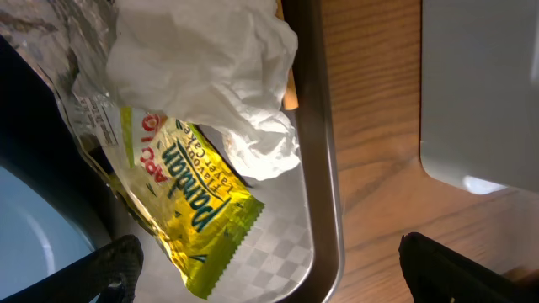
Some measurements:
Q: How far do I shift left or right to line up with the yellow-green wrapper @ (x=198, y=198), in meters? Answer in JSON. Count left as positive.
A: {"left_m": 0.032}
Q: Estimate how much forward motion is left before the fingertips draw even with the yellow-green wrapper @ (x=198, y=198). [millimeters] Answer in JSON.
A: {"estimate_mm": 29}
